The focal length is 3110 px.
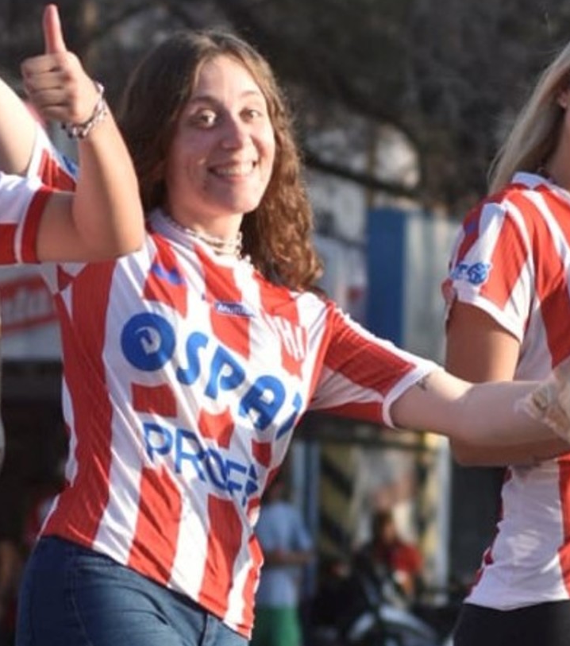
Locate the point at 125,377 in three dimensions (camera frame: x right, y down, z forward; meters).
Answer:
(-0.25, 0.09, 4.87)

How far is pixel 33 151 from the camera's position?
16.2ft

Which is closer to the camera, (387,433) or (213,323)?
(213,323)

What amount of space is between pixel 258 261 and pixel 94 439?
0.48 m

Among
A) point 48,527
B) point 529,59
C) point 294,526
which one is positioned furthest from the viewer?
point 529,59

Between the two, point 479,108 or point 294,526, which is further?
point 479,108

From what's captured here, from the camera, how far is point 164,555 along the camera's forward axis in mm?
4818

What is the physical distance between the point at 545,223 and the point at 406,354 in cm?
33

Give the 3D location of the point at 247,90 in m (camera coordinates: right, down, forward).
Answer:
(-0.06, -0.38, 5.13)

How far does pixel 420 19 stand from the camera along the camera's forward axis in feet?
85.2

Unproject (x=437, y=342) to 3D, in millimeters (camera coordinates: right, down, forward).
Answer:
(1285, 161, 26303)

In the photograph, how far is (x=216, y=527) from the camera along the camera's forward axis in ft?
16.0

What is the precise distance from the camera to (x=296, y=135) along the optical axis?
5.44 metres

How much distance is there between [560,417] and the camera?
456cm

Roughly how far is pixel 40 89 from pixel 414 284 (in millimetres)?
20878

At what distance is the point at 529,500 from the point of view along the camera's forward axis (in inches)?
202

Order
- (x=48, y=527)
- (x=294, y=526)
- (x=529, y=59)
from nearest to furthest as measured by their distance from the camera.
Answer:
(x=48, y=527), (x=294, y=526), (x=529, y=59)

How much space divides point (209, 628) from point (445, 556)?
30626 mm

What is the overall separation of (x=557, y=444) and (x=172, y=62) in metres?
0.91

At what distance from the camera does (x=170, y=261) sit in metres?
4.99

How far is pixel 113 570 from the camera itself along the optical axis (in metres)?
4.79

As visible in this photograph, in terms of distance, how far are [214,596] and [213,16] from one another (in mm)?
22279

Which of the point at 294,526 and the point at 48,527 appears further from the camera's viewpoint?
the point at 294,526
